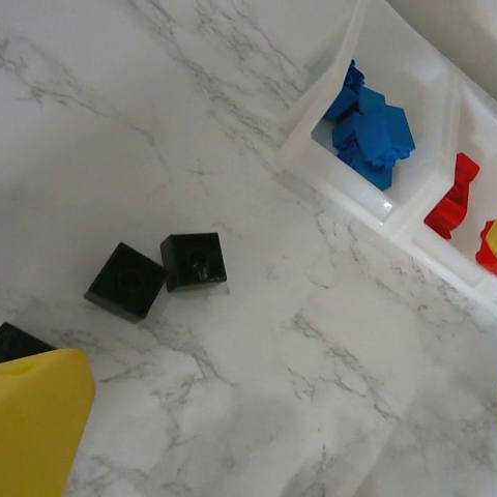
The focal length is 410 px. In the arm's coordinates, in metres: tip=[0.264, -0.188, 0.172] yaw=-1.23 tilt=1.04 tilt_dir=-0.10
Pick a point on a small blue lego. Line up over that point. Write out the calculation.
Small blue lego: pixel (353, 82)
Spot straight below the gripper: (118, 390)
Error right in the image ≈ 0.143 m
Error up in the image ≈ 0.260 m
Image right, in the arm's axes = (cos(yaw), sin(yaw)) = (cos(-1.23), sin(-1.23)) = (0.334, -0.942)
Image up, in the arm's axes = (-sin(yaw), cos(yaw)) = (0.942, 0.334)
Move = error right × image right + error up × image up = 0.143 × (0.334, -0.942) + 0.260 × (0.942, 0.334) = (0.293, -0.048) m
New position = tip + move = (0.264, -0.188) + (0.293, -0.048) = (0.557, -0.236) m
Distance to move = √(0.293² + (-0.048)²) = 0.297 m
Lined up before moving (within 0.02 m)? 0.297 ≥ 0.02, so no
